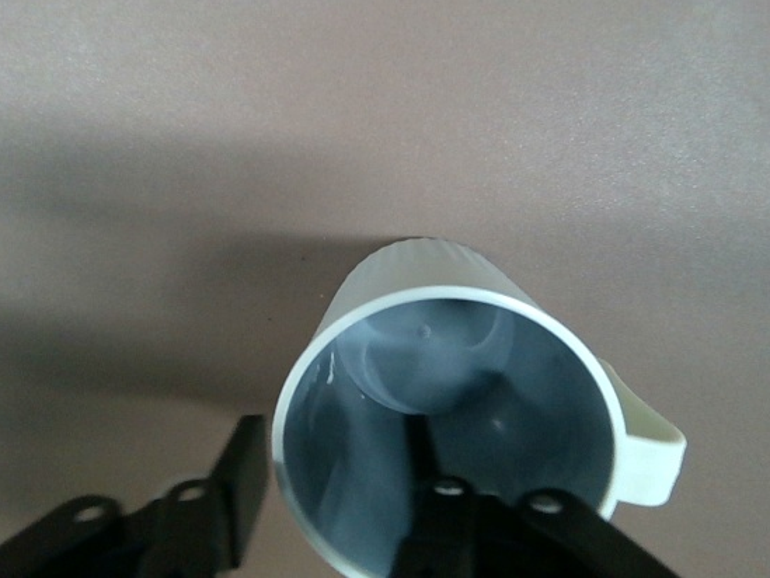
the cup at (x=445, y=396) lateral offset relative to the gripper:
right: 41 mm
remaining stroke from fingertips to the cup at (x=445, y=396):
49 mm
